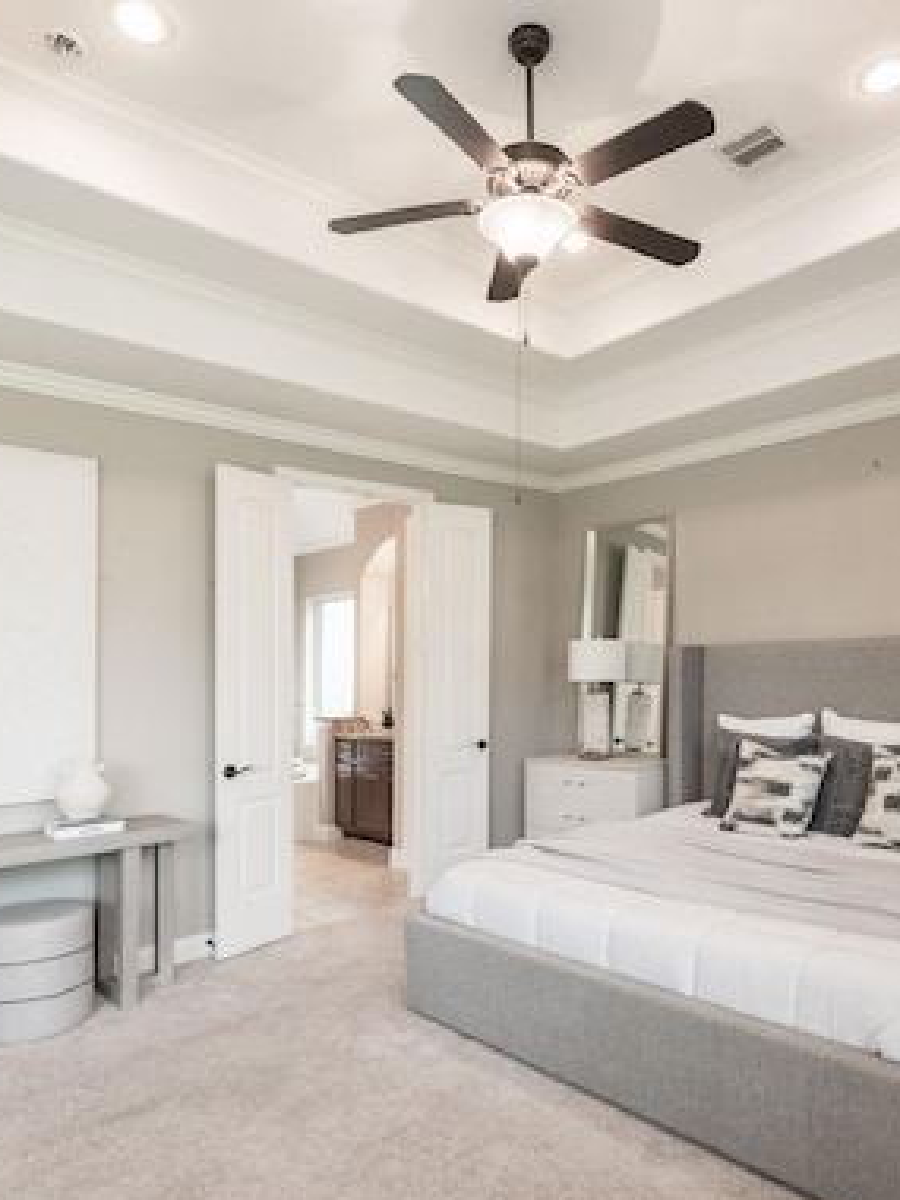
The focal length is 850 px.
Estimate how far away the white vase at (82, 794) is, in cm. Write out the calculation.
Edge pixels: (82, 759), (82, 822)
Physical size ≈ 25.5 cm
Size in the image = 822 - 759 = 63 px
Depth = focal length · physical size / size in the image = 850 · 25.5 / 63 = 344.0 cm
